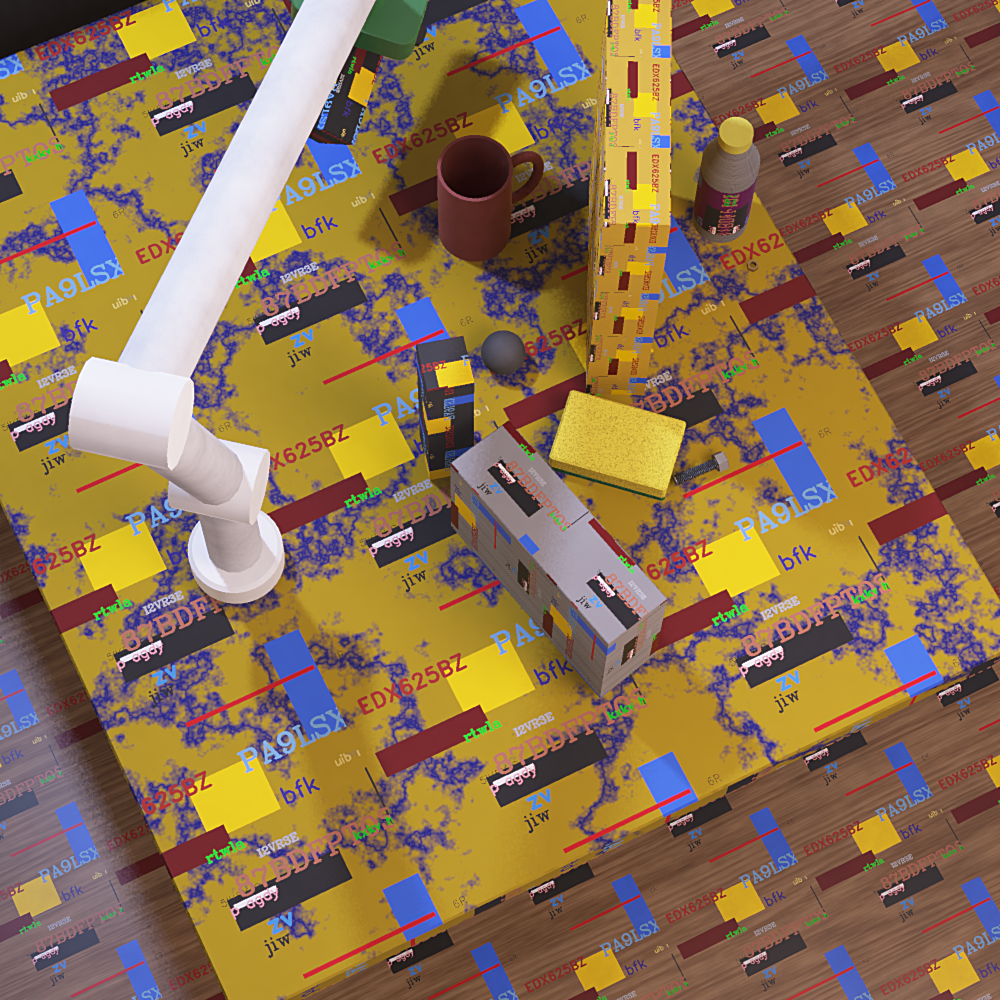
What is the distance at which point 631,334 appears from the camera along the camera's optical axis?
2221 millimetres

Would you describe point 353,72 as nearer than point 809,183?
Yes

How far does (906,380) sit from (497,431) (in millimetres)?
1073

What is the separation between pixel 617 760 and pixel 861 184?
1.229 metres

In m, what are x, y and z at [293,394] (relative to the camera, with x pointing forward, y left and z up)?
(2.333, 0.185, 0.095)

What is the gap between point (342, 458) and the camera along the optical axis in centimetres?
231.0

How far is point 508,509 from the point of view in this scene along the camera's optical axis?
7.021 feet

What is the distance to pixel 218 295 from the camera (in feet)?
5.848

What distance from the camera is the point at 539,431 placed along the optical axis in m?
2.323

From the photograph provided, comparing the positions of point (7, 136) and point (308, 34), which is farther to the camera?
point (7, 136)

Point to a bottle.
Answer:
(726, 182)

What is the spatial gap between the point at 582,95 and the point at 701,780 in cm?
67.4

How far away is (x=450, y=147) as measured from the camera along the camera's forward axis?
2.301 metres

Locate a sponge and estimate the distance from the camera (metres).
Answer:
(617, 445), 2.289 metres

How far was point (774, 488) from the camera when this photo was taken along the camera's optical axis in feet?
7.562

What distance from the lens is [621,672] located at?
220.8 centimetres

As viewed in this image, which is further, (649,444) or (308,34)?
(649,444)

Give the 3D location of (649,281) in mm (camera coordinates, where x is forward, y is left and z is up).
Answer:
(2128, -122, 179)

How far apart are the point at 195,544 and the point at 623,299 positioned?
0.426 meters
